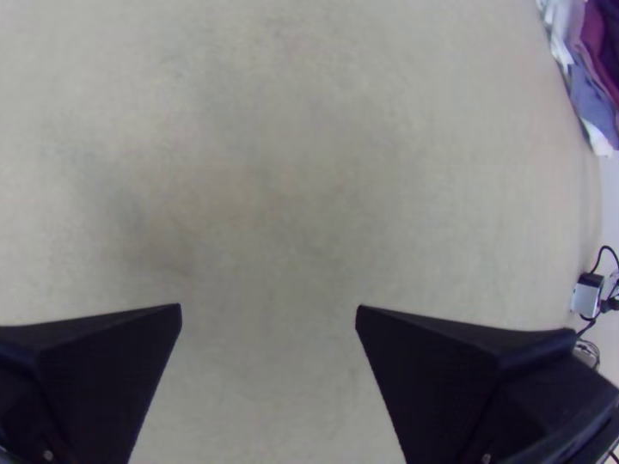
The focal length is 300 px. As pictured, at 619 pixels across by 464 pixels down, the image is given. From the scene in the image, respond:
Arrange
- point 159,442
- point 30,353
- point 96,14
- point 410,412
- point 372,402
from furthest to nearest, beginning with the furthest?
1. point 372,402
2. point 159,442
3. point 96,14
4. point 410,412
5. point 30,353

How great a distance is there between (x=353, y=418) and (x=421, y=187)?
17.0 cm

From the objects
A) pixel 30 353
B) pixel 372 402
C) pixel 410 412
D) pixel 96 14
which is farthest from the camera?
pixel 372 402

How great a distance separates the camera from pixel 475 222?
21.2 centimetres

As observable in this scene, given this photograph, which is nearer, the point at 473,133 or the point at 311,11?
the point at 311,11

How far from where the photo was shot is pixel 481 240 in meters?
0.218

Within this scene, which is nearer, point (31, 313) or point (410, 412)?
point (410, 412)

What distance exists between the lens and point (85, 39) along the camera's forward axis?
9.9cm

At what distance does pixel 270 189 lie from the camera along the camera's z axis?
0.482 ft

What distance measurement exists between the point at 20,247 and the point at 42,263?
17 millimetres

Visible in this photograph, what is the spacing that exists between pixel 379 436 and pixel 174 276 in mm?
210

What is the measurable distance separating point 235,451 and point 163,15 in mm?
273

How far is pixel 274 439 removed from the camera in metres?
0.165

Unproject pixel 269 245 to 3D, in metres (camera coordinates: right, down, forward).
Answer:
(-0.020, 0.007, 0.150)

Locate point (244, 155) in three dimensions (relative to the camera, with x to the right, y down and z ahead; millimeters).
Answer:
(-31, -38, 140)

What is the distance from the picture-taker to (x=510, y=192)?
23.2 centimetres

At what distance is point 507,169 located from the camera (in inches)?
8.99

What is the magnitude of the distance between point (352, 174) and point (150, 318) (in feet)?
0.416

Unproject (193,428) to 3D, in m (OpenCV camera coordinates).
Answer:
(-0.067, 0.122, 0.143)

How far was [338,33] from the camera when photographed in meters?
0.153

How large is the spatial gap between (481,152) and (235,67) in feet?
0.647

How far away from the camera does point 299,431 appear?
172 millimetres
